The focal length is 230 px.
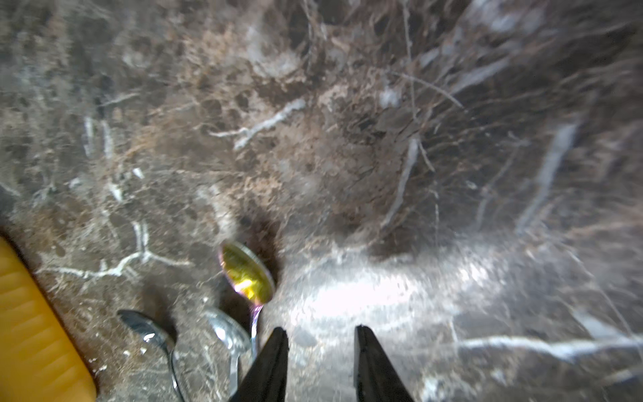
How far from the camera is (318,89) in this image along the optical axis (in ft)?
0.36

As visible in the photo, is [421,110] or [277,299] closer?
[421,110]

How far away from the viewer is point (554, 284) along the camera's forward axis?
99mm

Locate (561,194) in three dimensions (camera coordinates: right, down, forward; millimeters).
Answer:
(98, -5, 90)

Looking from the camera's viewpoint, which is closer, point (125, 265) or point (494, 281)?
point (494, 281)

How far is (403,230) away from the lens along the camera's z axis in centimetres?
11.3

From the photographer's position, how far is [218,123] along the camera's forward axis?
129 mm

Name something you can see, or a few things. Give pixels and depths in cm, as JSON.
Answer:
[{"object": "gold spoon", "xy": [247, 274], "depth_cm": 13.1}]

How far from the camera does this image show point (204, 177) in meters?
0.14

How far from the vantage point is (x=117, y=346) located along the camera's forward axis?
0.23 meters

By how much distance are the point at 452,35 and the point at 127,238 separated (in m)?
0.24

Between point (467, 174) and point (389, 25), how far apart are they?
0.07 meters

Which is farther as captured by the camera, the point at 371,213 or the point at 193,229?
the point at 193,229

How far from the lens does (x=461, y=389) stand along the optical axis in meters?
0.12

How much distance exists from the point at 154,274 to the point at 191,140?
112mm

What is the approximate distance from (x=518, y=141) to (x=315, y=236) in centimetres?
9.9

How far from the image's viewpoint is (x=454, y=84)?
9.2 cm

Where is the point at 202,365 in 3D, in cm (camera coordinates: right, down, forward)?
(-9.9, 12.6, 19.2)
